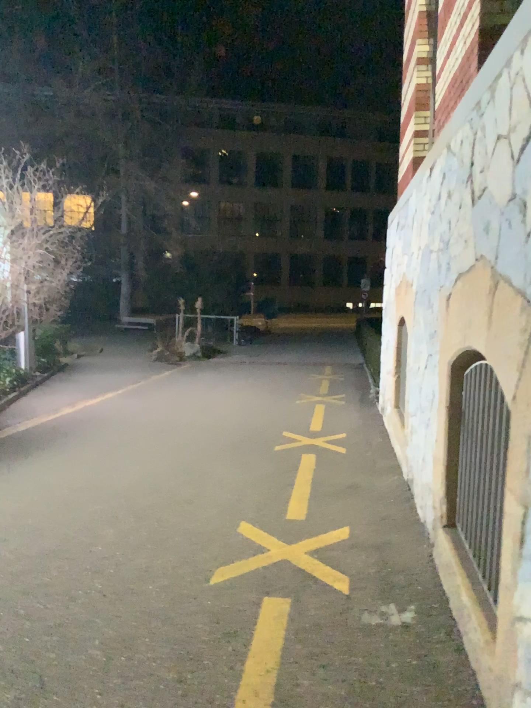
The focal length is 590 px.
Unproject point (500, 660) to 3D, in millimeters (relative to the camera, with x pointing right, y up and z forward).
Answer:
(778, -1037, 1928)

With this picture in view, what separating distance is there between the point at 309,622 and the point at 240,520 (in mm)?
1466

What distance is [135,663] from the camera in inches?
104

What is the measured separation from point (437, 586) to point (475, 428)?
1157mm

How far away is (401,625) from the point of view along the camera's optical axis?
2.92 m

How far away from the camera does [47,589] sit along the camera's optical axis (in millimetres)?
3303

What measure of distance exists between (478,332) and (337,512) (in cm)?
238

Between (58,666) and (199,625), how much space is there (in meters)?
0.68

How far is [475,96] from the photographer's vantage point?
2.50 m

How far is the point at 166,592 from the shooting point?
326 cm

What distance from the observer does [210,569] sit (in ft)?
11.6

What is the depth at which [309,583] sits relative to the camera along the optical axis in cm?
334

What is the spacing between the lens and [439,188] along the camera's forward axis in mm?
3654

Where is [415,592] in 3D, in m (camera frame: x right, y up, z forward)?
(0.84, -1.37, 3.26)

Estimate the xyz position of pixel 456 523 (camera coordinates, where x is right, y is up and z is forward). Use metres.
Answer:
(1.02, -0.94, 3.12)

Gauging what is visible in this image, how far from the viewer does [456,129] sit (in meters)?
3.25
